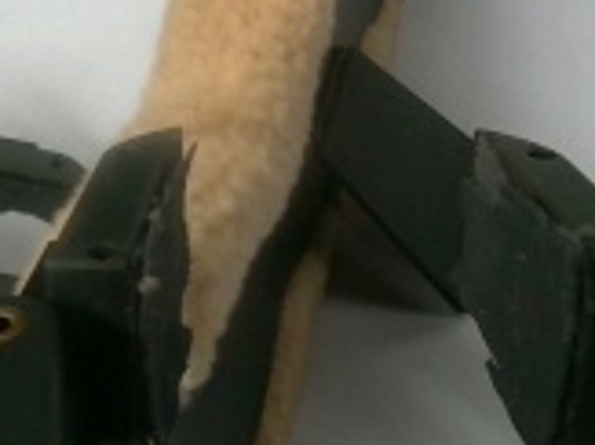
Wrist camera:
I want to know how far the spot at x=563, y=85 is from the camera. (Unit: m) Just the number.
0.252
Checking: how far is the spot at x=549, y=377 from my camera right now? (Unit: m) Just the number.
0.082
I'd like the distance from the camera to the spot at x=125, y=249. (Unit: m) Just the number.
0.071
